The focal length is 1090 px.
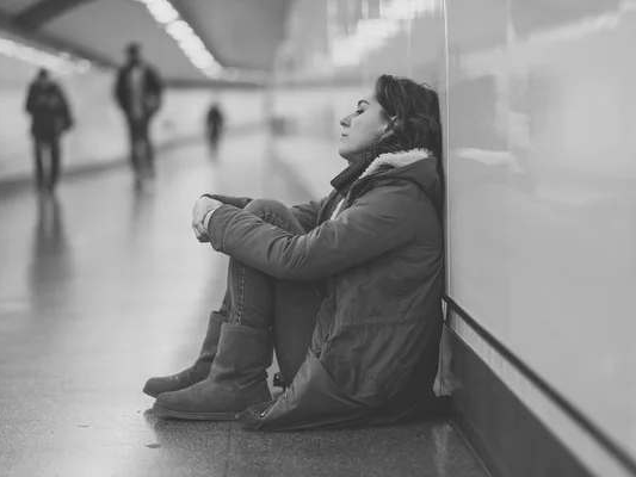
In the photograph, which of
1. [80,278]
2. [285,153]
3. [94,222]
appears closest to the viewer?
[80,278]

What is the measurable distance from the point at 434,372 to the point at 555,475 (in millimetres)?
1251

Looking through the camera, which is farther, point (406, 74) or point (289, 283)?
point (406, 74)

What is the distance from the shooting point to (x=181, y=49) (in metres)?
41.8

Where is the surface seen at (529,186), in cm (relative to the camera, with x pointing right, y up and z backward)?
(49, 12, -253)

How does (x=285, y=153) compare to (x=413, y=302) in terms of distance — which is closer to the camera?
(x=413, y=302)

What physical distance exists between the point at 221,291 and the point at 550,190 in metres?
4.40

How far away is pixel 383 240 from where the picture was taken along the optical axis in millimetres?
3278

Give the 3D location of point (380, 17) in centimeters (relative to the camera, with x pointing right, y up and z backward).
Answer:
(36, 128, -629)

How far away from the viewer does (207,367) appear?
3.76m

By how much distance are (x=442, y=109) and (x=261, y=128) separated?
6669cm

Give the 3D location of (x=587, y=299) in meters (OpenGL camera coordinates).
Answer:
(0.52, -0.12, -2.10)

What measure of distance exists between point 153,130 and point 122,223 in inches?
1306

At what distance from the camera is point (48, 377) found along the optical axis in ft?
13.9

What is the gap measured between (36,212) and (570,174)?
1162cm

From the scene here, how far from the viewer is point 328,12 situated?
11851mm

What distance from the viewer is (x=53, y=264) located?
8.01 metres

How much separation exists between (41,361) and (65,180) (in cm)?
1721

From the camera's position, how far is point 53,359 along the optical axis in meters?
4.58

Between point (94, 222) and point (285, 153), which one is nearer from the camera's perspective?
point (94, 222)

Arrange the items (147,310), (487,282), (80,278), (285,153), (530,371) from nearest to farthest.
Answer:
(530,371) → (487,282) → (147,310) → (80,278) → (285,153)

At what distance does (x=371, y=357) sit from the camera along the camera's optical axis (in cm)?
332

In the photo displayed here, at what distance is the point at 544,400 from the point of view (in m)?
2.42
